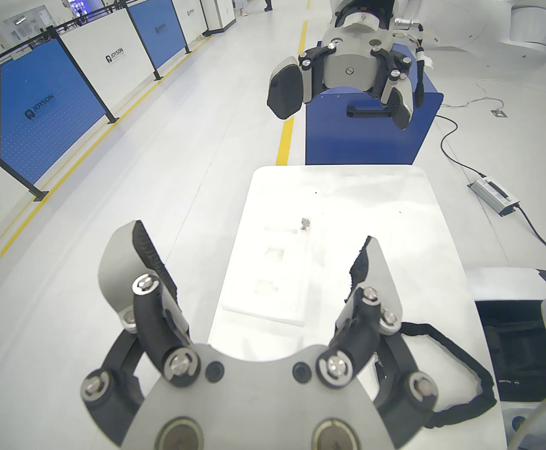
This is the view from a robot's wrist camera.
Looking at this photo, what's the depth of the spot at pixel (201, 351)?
6.3 cm from the camera.
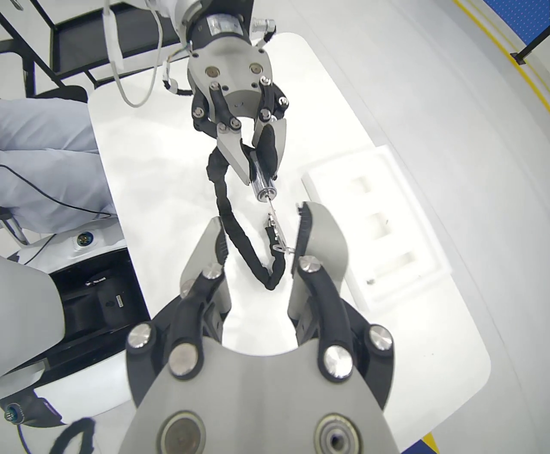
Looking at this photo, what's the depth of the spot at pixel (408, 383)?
37.6 cm from the camera.
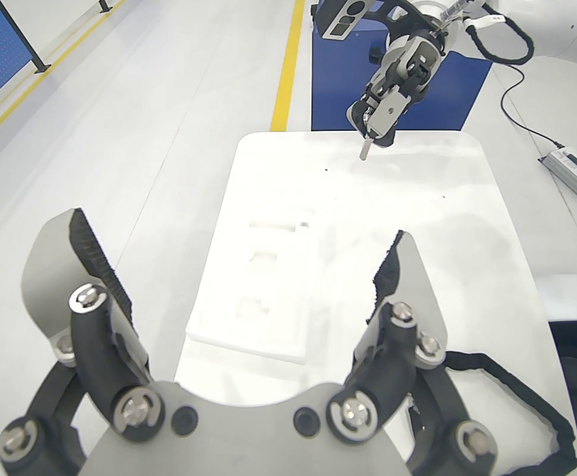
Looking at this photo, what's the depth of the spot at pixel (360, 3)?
27.4 cm from the camera.
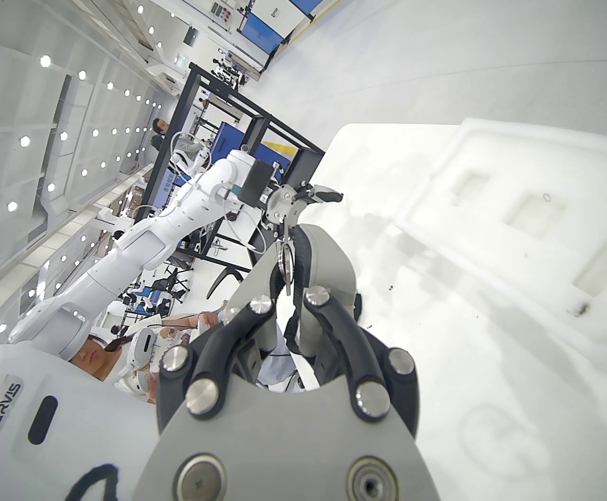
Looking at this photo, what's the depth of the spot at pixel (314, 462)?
4.8 cm from the camera.
